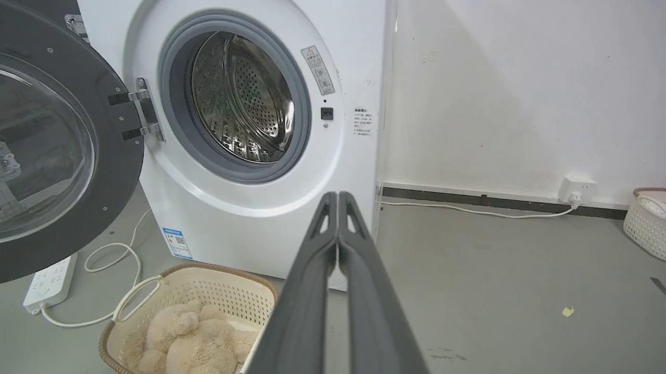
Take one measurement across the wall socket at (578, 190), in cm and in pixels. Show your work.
Real size ≈ 11.5 cm
Opposite edges: (560, 188), (595, 192)
Size in the image = √((595 − 560)² + (192 − 188)²) = 35 px
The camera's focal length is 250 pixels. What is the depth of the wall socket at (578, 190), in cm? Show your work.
Depth = focal length × real size ÷ size in the image = 250 × 11.5 ÷ 35 = 82.1 cm
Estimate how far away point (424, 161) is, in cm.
98.4
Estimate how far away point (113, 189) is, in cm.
51.9
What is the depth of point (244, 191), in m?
0.598
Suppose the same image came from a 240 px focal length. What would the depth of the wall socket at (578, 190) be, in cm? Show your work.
Depth = focal length × real size ÷ size in the image = 240 × 11.5 ÷ 35 = 78.9 cm
